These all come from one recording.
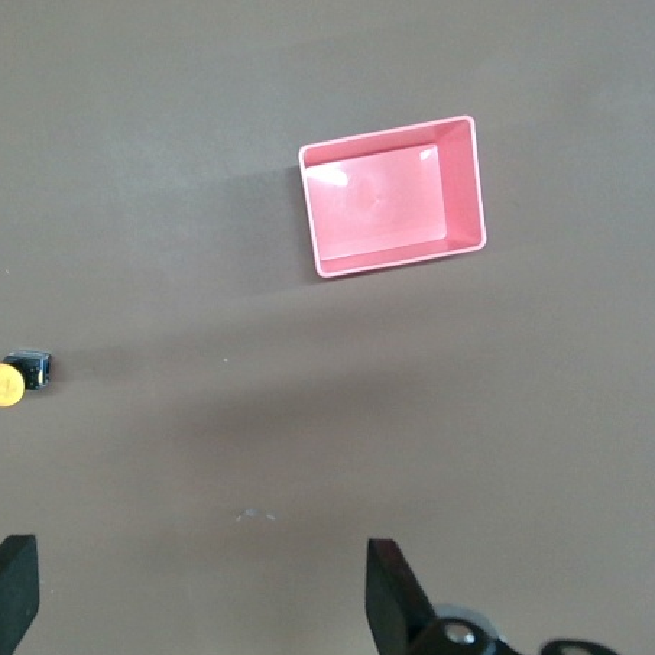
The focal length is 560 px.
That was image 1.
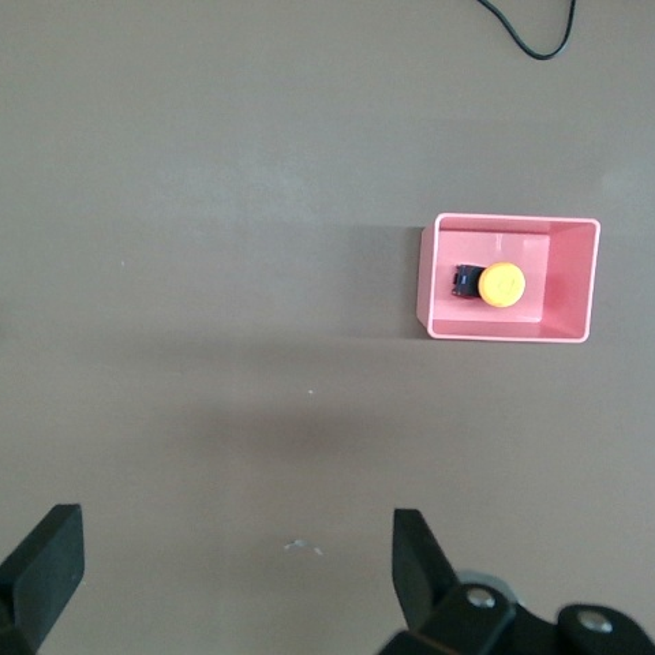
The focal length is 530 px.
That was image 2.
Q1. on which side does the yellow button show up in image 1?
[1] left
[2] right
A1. [1] left

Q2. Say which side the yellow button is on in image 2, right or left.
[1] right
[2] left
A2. [1] right

